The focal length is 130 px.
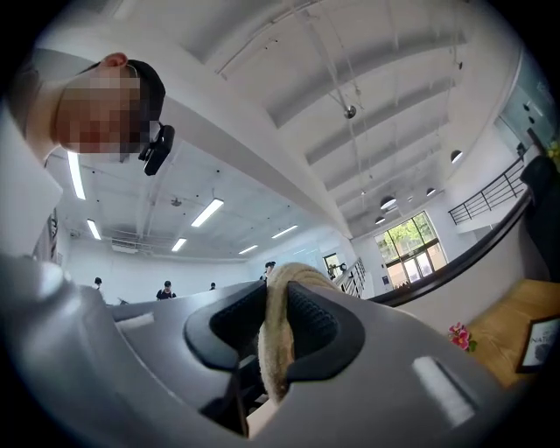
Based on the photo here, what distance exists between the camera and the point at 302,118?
2.248 m

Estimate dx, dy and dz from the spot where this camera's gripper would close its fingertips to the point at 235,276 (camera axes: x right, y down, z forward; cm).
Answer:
(-221.7, 289.6, 621.8)

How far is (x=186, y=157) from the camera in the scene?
7.144 feet

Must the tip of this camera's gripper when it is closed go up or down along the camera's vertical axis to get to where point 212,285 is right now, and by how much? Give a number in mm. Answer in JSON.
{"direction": "down", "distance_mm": 2630}

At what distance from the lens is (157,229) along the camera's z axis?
12.618ft

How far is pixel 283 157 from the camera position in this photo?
5.440ft

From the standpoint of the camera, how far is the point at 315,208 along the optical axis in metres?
2.210

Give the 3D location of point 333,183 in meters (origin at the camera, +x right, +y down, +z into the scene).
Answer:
(1.911, -1.274, 4.332)

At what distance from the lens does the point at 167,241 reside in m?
4.460

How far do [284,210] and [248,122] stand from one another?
4.258 m

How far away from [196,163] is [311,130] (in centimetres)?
256.3

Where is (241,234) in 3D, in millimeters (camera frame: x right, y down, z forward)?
(-1837, 692, 6240)

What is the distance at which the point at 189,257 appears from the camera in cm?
491.3

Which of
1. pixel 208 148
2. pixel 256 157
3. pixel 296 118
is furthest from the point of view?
pixel 296 118

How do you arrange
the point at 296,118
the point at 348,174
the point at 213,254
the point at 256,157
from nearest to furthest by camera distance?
the point at 256,157
the point at 296,118
the point at 348,174
the point at 213,254

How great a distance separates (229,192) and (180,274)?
4.113 m

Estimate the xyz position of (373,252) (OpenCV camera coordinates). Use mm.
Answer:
(5261, 1827, 6372)

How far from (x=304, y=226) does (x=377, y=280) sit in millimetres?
5202

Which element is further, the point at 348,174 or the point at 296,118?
the point at 348,174

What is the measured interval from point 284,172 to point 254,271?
617.6 centimetres

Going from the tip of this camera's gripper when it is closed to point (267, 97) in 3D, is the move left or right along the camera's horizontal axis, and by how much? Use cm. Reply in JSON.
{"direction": "left", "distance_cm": 18.4}

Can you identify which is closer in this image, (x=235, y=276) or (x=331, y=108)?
(x=331, y=108)

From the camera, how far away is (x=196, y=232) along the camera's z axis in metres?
4.875

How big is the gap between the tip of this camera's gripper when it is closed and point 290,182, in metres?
1.406

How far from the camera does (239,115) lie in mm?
1073

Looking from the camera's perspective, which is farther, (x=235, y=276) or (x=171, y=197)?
(x=235, y=276)

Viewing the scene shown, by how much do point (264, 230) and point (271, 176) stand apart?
551.4cm
